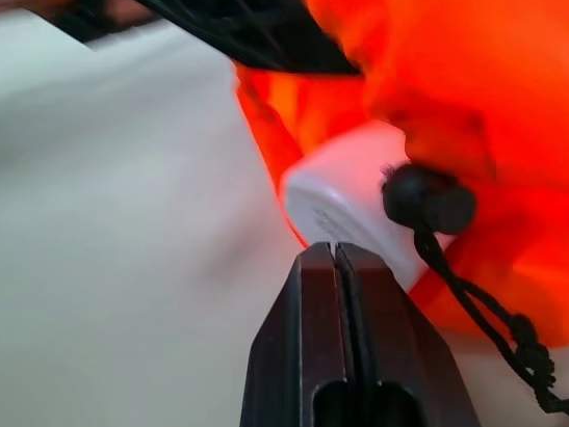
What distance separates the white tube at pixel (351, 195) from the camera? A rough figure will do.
9 centimetres.
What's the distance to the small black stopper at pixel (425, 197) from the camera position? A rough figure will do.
8 centimetres.
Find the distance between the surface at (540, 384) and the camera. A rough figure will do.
10 centimetres.
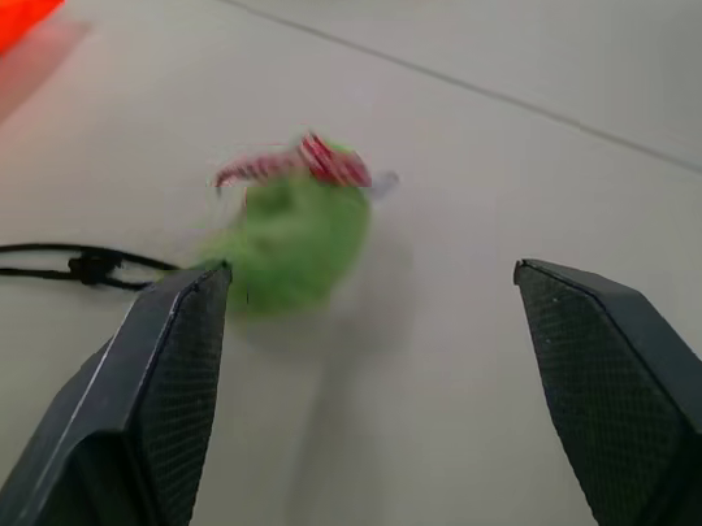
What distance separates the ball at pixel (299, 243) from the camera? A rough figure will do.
14 centimetres.
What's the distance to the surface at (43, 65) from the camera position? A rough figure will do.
24 centimetres.
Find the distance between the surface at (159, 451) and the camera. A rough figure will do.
6 centimetres.
